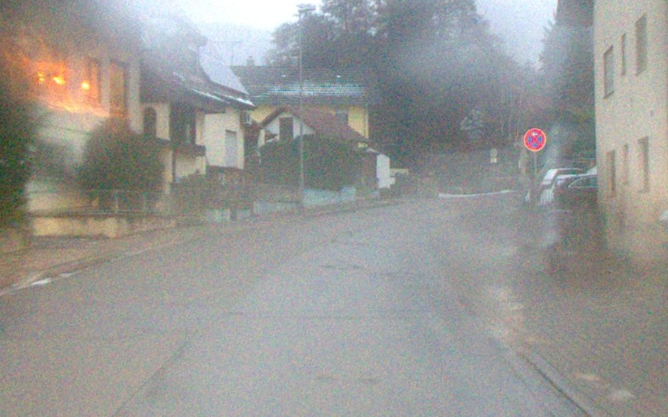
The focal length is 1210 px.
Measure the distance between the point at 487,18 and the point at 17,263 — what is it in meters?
17.6

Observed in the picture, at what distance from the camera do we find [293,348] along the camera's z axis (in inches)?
452

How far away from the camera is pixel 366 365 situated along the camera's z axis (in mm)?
10651

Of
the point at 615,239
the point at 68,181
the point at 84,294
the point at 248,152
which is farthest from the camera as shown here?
the point at 248,152

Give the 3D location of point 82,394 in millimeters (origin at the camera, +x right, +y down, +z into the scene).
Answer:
(-1853, 1311, 8950)

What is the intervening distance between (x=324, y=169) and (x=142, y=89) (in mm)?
16411

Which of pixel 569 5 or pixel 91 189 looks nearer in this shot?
pixel 91 189

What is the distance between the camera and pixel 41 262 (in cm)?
2157

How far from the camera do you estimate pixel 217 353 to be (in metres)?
11.2

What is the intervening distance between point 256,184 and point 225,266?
29.3m

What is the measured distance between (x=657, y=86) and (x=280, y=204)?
24.0 meters

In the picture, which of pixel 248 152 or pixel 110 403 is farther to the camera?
pixel 248 152

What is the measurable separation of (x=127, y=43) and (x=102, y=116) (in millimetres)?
3137

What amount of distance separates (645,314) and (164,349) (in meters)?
5.91

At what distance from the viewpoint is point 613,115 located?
31.5 metres

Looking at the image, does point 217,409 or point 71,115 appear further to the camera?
point 71,115

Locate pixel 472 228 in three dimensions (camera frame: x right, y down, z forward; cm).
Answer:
(416, 56, 3644)

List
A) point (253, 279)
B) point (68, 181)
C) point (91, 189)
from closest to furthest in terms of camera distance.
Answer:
point (253, 279) < point (91, 189) < point (68, 181)

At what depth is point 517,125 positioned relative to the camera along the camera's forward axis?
34134mm

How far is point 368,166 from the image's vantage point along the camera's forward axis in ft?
216

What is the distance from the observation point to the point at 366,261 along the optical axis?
2415cm

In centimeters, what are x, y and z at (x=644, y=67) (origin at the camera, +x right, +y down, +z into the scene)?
(699, -304, 2739)

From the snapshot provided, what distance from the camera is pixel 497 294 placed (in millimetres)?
16840
